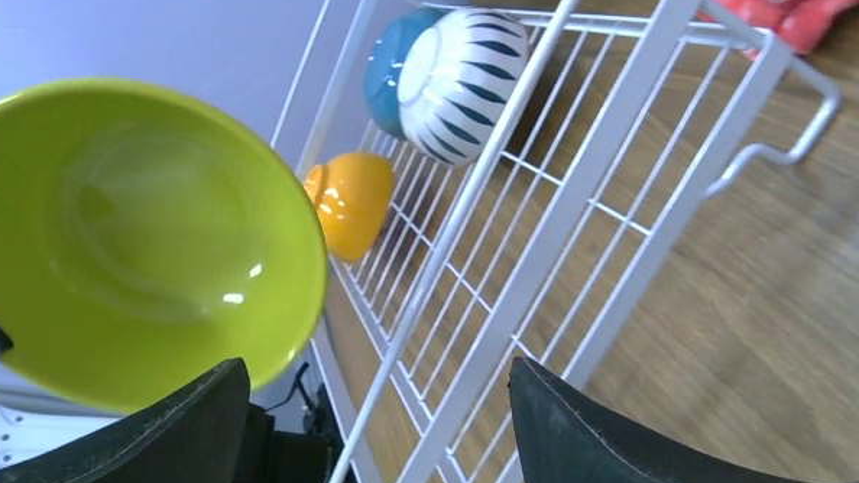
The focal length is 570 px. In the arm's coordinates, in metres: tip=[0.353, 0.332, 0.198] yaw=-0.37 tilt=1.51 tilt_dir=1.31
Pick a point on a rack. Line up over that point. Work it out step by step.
Rack: at (462, 288)
Going straight down, the gripper lands at: (766, 466)
Offset right in the picture ≈ -0.183 m
Offset up in the picture ≈ 0.190 m
Picture right, in the arm's axes = (cos(yaw), sin(yaw)) = (cos(-0.37), sin(-0.37)) = (0.932, -0.362)
Picture up, in the arm's axes = (-sin(yaw), cos(yaw)) = (0.362, 0.932)
Move = offset right × picture right + offset up × picture up = -0.183 × (0.932, -0.362) + 0.190 × (0.362, 0.932) = (-0.102, 0.243) m
Target = tip + move = (0.353, 0.332) + (-0.102, 0.243) = (0.251, 0.575) m
Length of the move = √((-0.102)² + 0.243²) = 0.264 m
Already lined up (within 0.02 m)? 0.264 ≥ 0.02, so no
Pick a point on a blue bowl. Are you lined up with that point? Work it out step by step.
Blue bowl: at (385, 64)
Going straight down, the gripper lands at: (766, 466)
Offset right in the picture ≈ -0.140 m
Offset up in the picture ≈ 0.360 m
Picture right, in the arm's axes = (cos(yaw), sin(yaw)) = (cos(-0.37), sin(-0.37)) = (0.932, -0.362)
Picture up, in the arm's axes = (-sin(yaw), cos(yaw)) = (0.362, 0.932)
Move = offset right × picture right + offset up × picture up = -0.140 × (0.932, -0.362) + 0.360 × (0.362, 0.932) = (0.000, 0.386) m
Target = tip + move = (0.353, 0.332) + (0.000, 0.386) = (0.353, 0.718) m
Length of the move = √(0.000² + 0.386²) = 0.386 m
Lined up (within 0.02 m)? 0.386 ≥ 0.02, so no
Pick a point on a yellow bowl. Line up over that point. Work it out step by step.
Yellow bowl: at (349, 190)
Going straight down, the gripper lands at: (766, 466)
Offset right in the picture ≈ -0.224 m
Offset up in the picture ≈ 0.291 m
Picture right, in the arm's axes = (cos(yaw), sin(yaw)) = (cos(-0.37), sin(-0.37)) = (0.932, -0.362)
Picture up, in the arm's axes = (-sin(yaw), cos(yaw)) = (0.362, 0.932)
Move = offset right × picture right + offset up × picture up = -0.224 × (0.932, -0.362) + 0.291 × (0.362, 0.932) = (-0.103, 0.352) m
Target = tip + move = (0.353, 0.332) + (-0.103, 0.352) = (0.250, 0.684) m
Length of the move = √((-0.103)² + 0.352²) = 0.367 m
Already lined up (within 0.02 m)? 0.367 ≥ 0.02, so no
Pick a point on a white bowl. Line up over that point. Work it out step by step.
White bowl: at (464, 64)
Going straight down, the gripper lands at: (766, 466)
Offset right in the picture ≈ -0.049 m
Offset up in the picture ≈ 0.253 m
Picture right, in the arm's axes = (cos(yaw), sin(yaw)) = (cos(-0.37), sin(-0.37)) = (0.932, -0.362)
Picture up, in the arm's axes = (-sin(yaw), cos(yaw)) = (0.362, 0.932)
Move = offset right × picture right + offset up × picture up = -0.049 × (0.932, -0.362) + 0.253 × (0.362, 0.932) = (0.046, 0.254) m
Target = tip + move = (0.353, 0.332) + (0.046, 0.254) = (0.399, 0.586) m
Length of the move = √(0.046² + 0.254²) = 0.258 m
Already lined up (within 0.02 m)? 0.258 ≥ 0.02, so no
